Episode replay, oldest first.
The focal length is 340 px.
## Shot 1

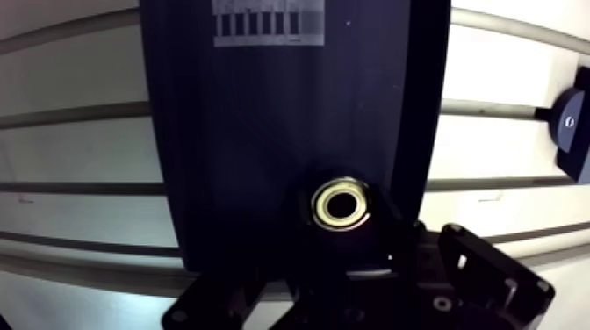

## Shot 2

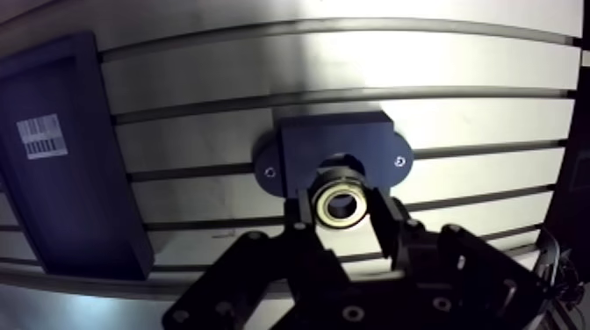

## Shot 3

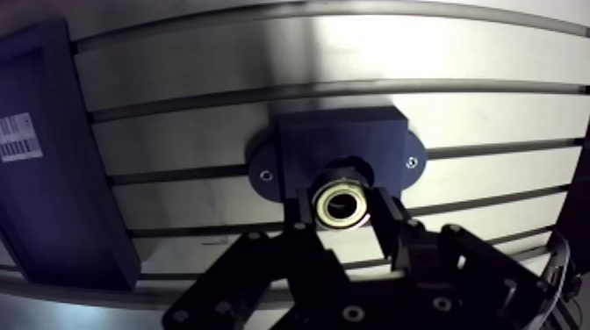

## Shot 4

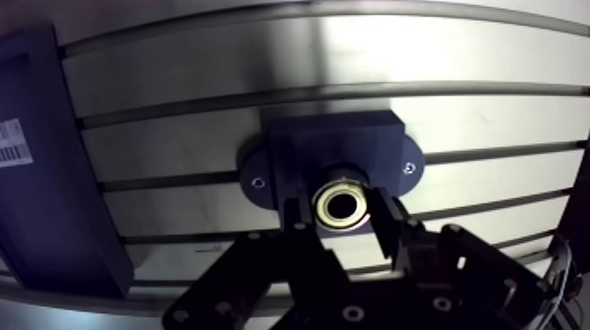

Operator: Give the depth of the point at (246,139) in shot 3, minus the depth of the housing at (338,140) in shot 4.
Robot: 3.2 cm
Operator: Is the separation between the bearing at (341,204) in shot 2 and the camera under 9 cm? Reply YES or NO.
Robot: NO
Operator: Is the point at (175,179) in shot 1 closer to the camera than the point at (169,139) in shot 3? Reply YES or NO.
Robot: YES
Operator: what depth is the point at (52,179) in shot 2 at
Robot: roughly 24.9 cm
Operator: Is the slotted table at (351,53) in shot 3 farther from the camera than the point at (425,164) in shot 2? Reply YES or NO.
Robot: NO
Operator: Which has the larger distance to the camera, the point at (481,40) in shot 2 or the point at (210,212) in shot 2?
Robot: the point at (210,212) in shot 2
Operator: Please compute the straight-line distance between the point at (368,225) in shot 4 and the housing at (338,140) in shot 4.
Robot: roughly 6.2 cm
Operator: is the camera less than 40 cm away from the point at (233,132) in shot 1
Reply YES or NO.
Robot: YES
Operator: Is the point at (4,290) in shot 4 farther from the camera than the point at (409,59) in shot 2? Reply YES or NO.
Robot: YES
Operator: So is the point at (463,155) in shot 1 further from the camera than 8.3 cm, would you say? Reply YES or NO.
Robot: YES
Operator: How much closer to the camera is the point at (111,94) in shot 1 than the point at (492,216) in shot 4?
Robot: 8.2 cm
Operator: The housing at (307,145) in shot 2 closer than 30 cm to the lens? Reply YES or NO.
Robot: YES
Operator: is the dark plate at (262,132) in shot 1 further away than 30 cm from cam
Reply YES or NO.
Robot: NO
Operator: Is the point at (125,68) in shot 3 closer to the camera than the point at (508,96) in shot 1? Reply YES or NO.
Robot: NO
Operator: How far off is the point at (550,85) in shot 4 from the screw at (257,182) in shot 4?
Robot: roughly 23.5 cm
